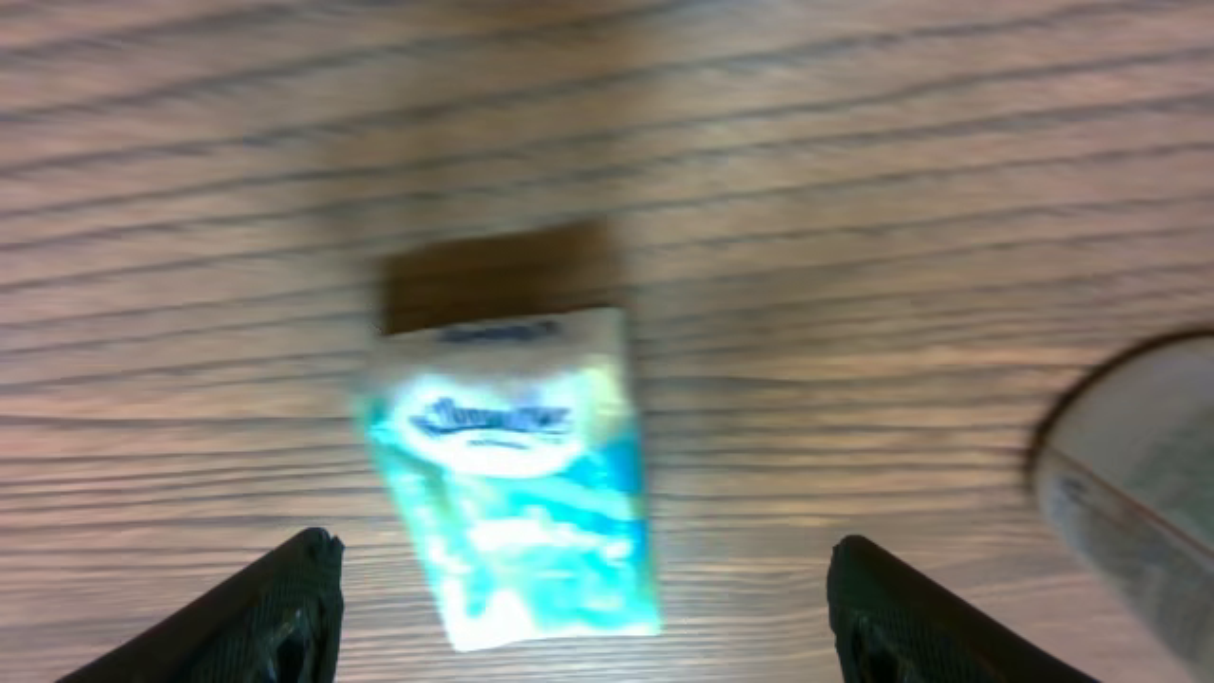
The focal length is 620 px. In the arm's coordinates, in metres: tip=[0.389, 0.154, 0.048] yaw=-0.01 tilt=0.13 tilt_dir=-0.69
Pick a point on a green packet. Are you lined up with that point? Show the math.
Green packet: at (496, 406)
Where the gripper would land: (588, 455)
Error right in the picture ≈ -0.017 m
Error up in the picture ≈ 0.012 m
Picture right, in the arm's axes = (cos(yaw), sin(yaw)) = (cos(-0.01), sin(-0.01)) = (1.000, -0.010)
Picture up, in the arm's axes = (-sin(yaw), cos(yaw)) = (0.010, 1.000)
Move = error right × picture right + error up × picture up = -0.017 × (1.000, -0.010) + 0.012 × (0.010, 1.000) = (-0.017, 0.012) m
Goal = tip + move = (0.389, 0.154) + (-0.017, 0.012) = (0.372, 0.166) m
Length of the move = √((-0.017)² + 0.012²) = 0.021 m
Lined up (within 0.02 m)? 0.021 ≥ 0.02, so no
